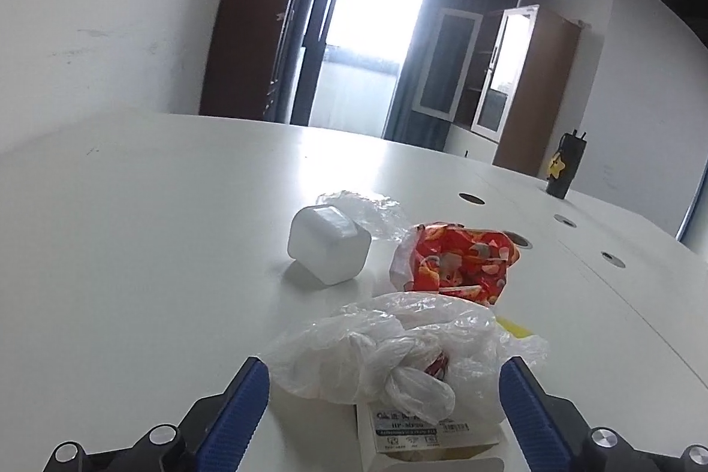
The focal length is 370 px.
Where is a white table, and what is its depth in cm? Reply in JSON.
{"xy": [79, 264], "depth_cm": 27.1}
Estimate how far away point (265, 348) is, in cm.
25.6
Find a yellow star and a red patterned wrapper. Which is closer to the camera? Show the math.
Yellow star: at (562, 171), depth ~ 103.0 cm
Red patterned wrapper: at (457, 264), depth ~ 38.5 cm
Comparison: 38.5 < 103.0
Answer: red patterned wrapper
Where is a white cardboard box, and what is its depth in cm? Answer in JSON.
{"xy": [427, 444], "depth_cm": 18.4}
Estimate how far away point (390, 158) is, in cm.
90.2
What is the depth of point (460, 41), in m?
2.679
